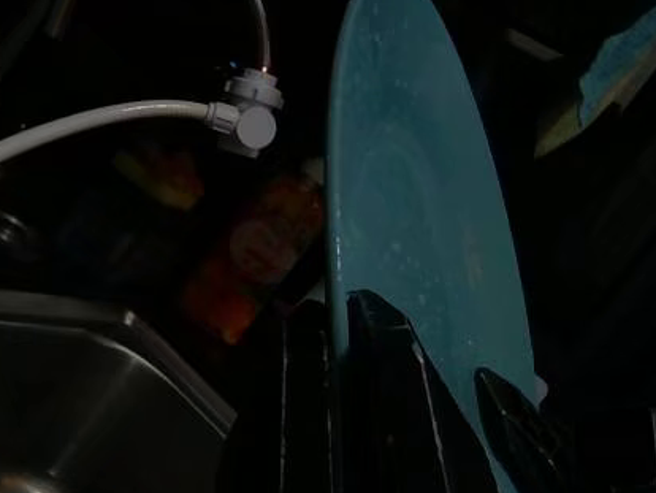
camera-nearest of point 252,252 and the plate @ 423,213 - The plate @ 423,213
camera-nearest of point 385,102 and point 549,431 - Point 385,102
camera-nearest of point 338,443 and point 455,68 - Point 338,443
